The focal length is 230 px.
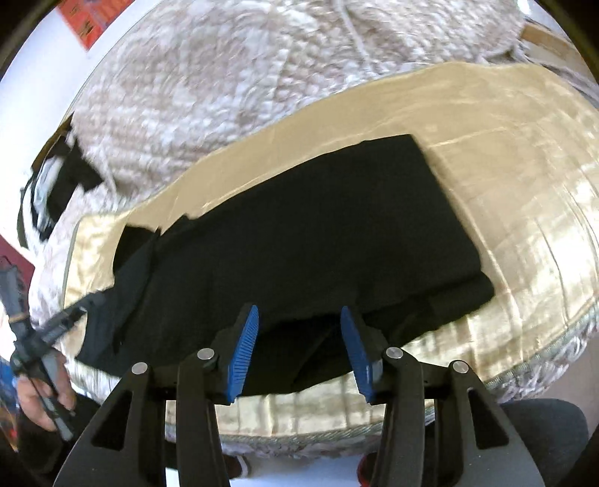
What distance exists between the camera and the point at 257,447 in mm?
127

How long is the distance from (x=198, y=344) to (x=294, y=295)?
0.336 ft

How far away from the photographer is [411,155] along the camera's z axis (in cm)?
17.0

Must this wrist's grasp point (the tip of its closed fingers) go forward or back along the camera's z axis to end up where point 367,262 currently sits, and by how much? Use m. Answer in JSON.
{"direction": "forward", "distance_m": 0.020}

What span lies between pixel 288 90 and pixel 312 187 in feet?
1.26

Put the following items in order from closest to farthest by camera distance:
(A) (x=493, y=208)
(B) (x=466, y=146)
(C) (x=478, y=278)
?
1. (C) (x=478, y=278)
2. (A) (x=493, y=208)
3. (B) (x=466, y=146)

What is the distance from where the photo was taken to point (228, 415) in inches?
5.72

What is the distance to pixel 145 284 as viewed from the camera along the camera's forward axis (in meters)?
0.26

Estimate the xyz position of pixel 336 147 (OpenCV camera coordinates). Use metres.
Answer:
(0.048, -0.130, 0.265)

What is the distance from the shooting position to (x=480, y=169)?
0.518 feet

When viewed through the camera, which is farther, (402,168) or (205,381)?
(402,168)

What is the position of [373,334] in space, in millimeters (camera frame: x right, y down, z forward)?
(31, 34, 87)

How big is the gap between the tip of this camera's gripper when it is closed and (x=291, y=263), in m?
0.06

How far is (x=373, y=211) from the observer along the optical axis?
0.17 m

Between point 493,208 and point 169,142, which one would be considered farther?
point 169,142

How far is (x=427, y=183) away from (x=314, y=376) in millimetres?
165

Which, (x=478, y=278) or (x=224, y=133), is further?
(x=224, y=133)

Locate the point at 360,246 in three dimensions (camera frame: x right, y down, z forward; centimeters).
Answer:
(4.4, -0.3, 15.7)

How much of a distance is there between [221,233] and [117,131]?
59.3 cm

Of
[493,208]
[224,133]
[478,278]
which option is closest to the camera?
[478,278]

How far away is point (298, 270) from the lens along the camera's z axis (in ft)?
0.57

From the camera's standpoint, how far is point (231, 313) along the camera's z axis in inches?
7.17

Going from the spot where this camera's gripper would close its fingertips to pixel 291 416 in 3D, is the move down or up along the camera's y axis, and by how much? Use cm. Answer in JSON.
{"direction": "down", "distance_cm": 7.9}

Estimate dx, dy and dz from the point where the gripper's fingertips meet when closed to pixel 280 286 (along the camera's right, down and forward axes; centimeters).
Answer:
(-1.5, -1.0, 4.3)

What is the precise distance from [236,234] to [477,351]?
0.757 ft

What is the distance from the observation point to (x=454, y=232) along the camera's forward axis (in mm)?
132

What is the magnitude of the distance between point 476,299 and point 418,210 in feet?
0.25
